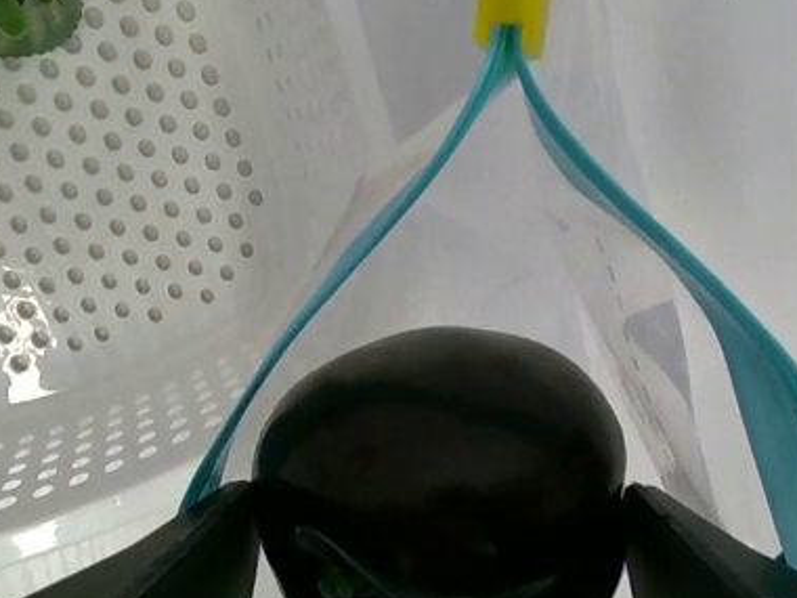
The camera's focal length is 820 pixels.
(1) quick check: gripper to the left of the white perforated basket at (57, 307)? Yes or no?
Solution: No
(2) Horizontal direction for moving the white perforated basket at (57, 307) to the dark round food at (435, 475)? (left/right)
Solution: Right
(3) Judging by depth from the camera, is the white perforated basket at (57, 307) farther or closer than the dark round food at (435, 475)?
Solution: Farther
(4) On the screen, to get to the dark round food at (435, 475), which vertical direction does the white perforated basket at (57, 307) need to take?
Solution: Down
